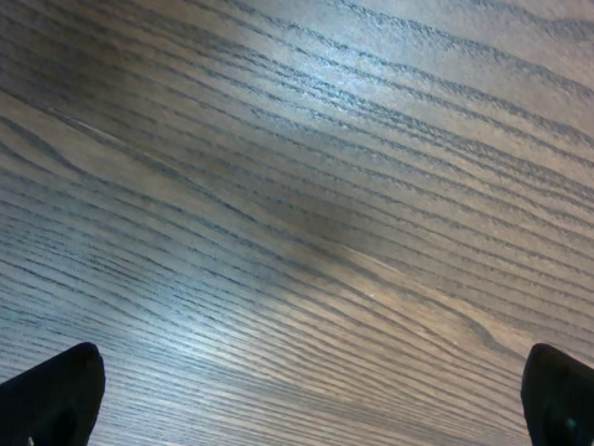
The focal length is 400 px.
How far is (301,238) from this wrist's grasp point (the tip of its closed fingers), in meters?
0.069

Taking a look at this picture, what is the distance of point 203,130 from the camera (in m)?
0.136

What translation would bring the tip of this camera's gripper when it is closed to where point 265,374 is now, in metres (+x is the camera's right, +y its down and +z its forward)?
(-0.015, 0.035, 0.088)

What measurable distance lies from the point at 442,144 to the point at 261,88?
71 millimetres

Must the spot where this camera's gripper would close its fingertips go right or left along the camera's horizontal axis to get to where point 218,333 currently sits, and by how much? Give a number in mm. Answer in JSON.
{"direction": "left", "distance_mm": 34}

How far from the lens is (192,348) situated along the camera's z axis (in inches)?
6.70

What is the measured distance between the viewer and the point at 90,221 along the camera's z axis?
0.464ft

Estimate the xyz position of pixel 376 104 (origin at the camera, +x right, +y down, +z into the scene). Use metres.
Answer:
(0.028, -0.042, 0.142)

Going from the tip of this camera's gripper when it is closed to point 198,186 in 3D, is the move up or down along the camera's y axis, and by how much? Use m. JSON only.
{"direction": "up", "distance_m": 0.047}

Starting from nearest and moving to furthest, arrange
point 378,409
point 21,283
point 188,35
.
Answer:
point 188,35 → point 21,283 → point 378,409

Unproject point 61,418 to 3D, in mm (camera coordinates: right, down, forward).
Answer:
(-47, 39, 80)

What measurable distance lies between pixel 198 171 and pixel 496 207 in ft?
0.400

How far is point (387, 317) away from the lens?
0.594 ft

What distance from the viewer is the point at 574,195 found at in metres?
0.171

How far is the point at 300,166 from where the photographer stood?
0.146 meters

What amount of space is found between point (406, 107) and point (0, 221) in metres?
0.145

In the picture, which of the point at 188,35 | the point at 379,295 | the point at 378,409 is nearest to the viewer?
the point at 188,35

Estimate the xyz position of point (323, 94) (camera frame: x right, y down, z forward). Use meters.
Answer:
(0.009, -0.044, 0.137)

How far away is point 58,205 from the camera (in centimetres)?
13.7

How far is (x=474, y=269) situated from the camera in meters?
0.178

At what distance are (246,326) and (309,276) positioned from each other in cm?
3.4

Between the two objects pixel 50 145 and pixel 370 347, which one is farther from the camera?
pixel 370 347

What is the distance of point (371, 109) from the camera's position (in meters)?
0.142

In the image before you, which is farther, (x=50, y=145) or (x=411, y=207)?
(x=411, y=207)

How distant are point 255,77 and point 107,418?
0.157 meters

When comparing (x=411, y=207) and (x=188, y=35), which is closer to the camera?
(x=188, y=35)

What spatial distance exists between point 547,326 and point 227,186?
17.7 cm
